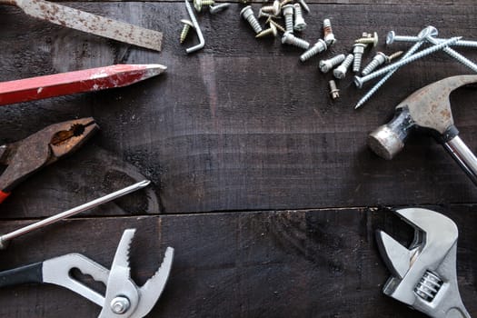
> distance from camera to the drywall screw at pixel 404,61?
Approximately 383 millimetres.
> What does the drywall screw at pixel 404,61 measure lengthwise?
close to 87 millimetres
